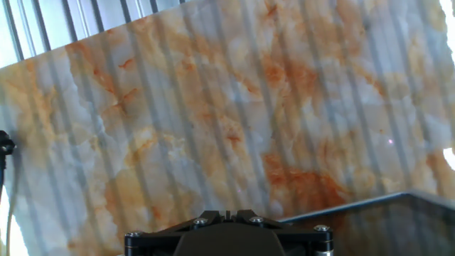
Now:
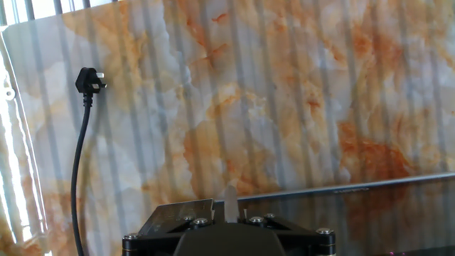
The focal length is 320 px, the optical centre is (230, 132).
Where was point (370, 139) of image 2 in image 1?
[297, 168]
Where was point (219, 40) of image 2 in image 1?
[128, 86]
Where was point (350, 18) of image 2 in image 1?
[258, 49]
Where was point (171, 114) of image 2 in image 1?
[88, 166]
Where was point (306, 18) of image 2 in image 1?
[213, 54]
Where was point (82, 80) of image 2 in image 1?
out of view
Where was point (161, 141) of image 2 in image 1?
[81, 195]
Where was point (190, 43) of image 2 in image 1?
[100, 92]
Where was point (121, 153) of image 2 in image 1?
[43, 212]
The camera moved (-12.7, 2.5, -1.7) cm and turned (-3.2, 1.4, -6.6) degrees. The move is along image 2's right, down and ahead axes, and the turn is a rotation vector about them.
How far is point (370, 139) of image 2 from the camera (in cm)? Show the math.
Match in image 1: (297, 168)
Lens distortion: small
Without the rotation = (297, 168) rotated by (3.2, -1.4, 6.6) degrees = (285, 157)
Parallax in x = 285 - 370 = -85 px
Pixels from centre = 285 - 230 = 55 px
Depth = (focal length × move right - pixels from centre × move ahead) / parallax = (320 × (-12.7) - 55 × (-1.7)) / (-85) = (-4064 - (-93.5)) / (-85) = -3970.5 / (-85) = 46.7 cm
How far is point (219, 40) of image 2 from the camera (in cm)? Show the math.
Match in image 1: (128, 86)
Lens distortion: small
Without the rotation = (128, 86) rotated by (3.2, -1.4, 6.6) degrees = (125, 55)
Parallax in x = 125 - 219 = -94 px
Pixels from centre = 125 - 230 = -105 px
Depth = (focal length × move right - pixels from centre × move ahead) / parallax = (320 × (-12.7) - (-105) × (-1.7)) / (-94) = (-4064 - 178.5) / (-94) = -4242.5 / (-94) = 45.1 cm
